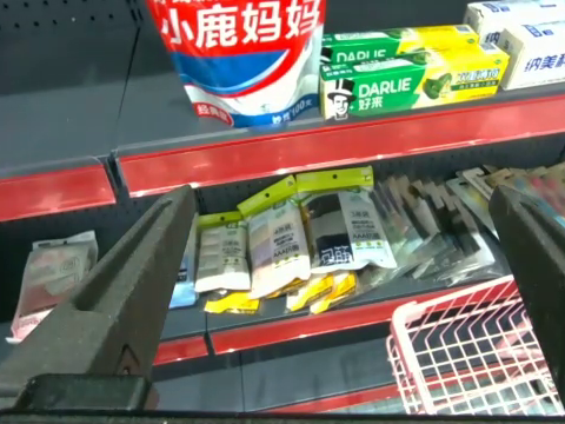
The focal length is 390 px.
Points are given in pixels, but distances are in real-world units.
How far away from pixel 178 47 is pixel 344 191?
453mm

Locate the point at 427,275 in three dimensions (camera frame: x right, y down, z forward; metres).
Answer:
(0.256, 0.111, 0.660)

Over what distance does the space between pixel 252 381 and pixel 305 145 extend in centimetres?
77.3

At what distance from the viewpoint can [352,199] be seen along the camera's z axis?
2.288ft

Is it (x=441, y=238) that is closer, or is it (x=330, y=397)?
(x=441, y=238)

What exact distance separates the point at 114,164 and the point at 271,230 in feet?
1.213

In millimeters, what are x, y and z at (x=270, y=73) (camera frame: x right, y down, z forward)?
(-9, -117, 327)

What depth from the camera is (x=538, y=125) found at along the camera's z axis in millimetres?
377

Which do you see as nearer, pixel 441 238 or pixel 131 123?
pixel 131 123

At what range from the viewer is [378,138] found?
36.3 cm

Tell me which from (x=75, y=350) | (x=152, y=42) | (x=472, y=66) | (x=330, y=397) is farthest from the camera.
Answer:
(x=330, y=397)

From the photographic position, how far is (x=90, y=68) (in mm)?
477

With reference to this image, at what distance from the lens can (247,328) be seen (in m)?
0.661

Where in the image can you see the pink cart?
(489, 352)

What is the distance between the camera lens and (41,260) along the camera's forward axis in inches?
29.56

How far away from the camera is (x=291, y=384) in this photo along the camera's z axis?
946 mm

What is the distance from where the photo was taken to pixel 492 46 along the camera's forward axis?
351 millimetres

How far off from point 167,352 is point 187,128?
454 millimetres
